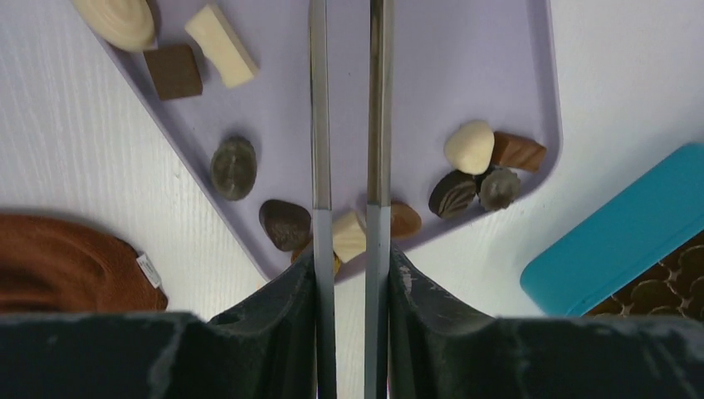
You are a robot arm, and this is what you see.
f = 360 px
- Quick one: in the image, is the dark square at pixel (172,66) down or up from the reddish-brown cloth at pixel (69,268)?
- Up
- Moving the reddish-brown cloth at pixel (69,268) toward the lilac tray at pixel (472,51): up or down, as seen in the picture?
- Up
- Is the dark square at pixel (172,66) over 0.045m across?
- Nope
